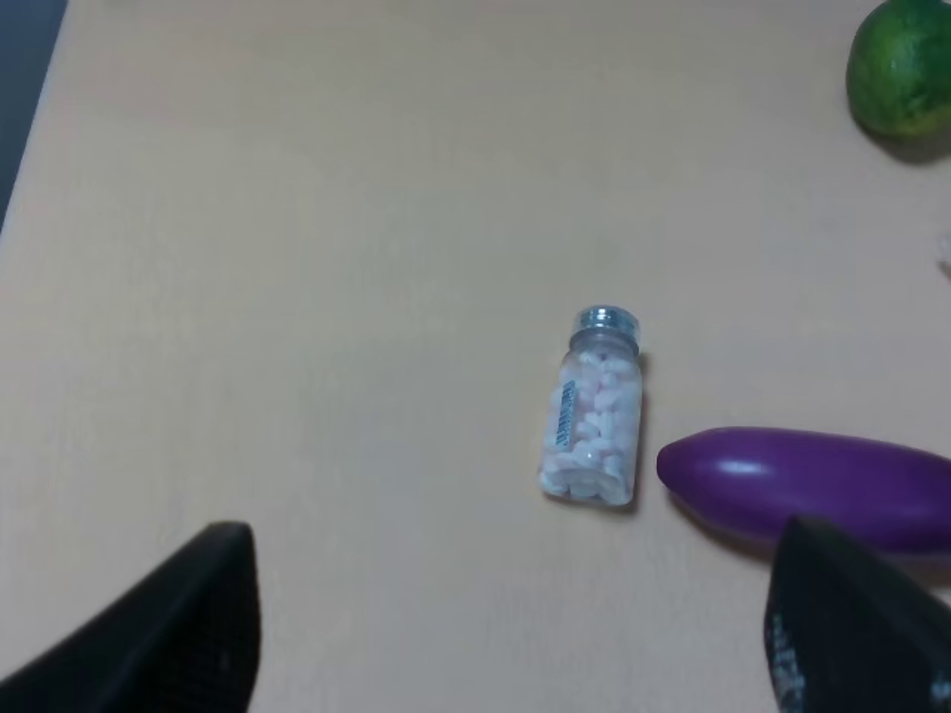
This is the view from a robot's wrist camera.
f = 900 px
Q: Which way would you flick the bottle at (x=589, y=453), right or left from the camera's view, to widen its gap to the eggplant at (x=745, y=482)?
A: Left.
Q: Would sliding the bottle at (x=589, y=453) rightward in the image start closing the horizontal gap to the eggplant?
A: Yes.
